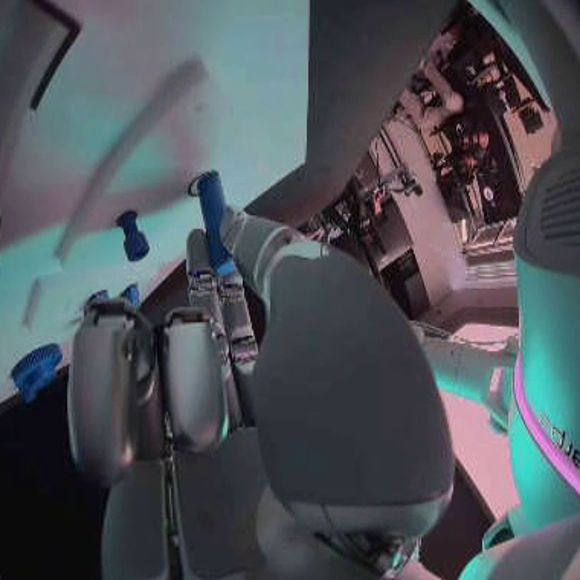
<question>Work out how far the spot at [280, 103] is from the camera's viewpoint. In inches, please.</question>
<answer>4.2 in</answer>
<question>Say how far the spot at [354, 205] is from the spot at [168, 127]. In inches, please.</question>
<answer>23.7 in</answer>
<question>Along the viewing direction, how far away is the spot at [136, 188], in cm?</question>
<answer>7.9 cm</answer>
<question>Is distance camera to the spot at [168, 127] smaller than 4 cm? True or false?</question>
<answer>false</answer>
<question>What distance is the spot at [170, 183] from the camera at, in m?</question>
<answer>0.096 m</answer>
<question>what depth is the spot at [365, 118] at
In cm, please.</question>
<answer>19.5 cm</answer>
